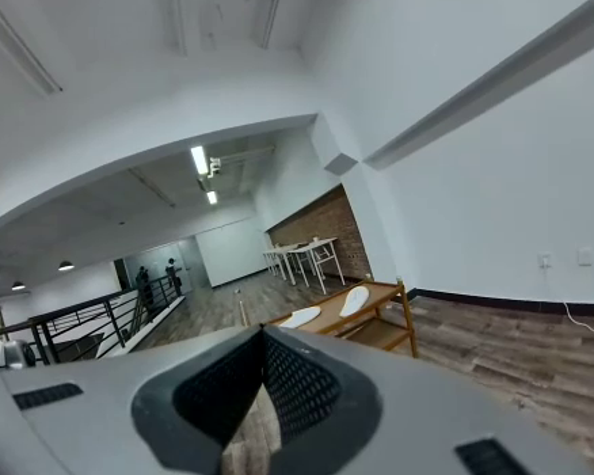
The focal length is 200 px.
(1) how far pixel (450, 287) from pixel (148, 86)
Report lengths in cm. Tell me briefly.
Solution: Close to 341 cm.
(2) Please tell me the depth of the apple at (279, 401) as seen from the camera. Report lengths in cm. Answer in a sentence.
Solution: I'd need a view that shows the apple, and this one doesn't.
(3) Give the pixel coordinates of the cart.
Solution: (407, 316)
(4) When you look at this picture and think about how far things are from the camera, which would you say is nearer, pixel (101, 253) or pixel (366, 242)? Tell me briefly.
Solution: Pixel (366, 242), it seems.
